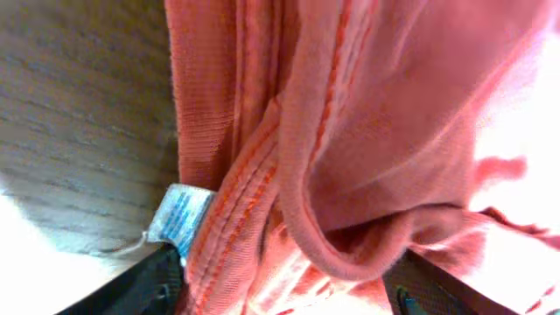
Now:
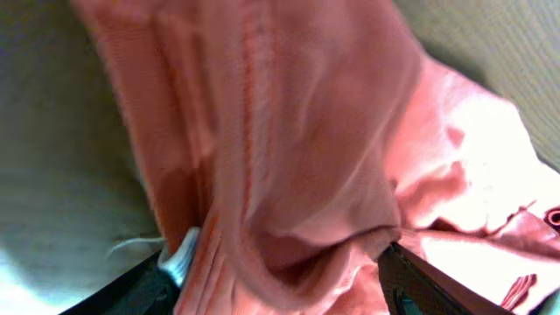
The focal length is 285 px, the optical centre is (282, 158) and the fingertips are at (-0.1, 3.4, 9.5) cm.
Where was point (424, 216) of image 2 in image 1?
[479, 198]
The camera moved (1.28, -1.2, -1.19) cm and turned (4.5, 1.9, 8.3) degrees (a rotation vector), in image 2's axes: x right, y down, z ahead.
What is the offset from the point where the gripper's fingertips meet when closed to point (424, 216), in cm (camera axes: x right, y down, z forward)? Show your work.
Same point in image 1: (479, 198)
Lens distortion: small
With the camera's turn undone = (479, 198) rotated by (-4.5, -1.9, -8.3) degrees = (472, 192)
Shift in x = 472 − 424 = 48 px
Pixels from centre = 472 − 282 = 190 px
Depth = (focal length × move right − pixels from centre × move ahead) / shift = (285 × 1.28 − 190 × (-1.19)) / 48 = (364.8 − (-226.1)) / 48 = 590.9 / 48 = 12.3 cm
Right of the camera = (x − centre x) × depth / focal length = (424 − 282) × 12.3 / 285 = 6.1 cm
Down from the camera = (y − centre y) × depth / focal length = (216 − 158) × 12.3 / 285 = 2.5 cm
Offset = (right, down, depth) − fingertips = (6.1, 2.5, 12.3) − (-0.1, 3.4, 9.5) = (6.2, -0.9, 2.8) cm
Between the fingers? no
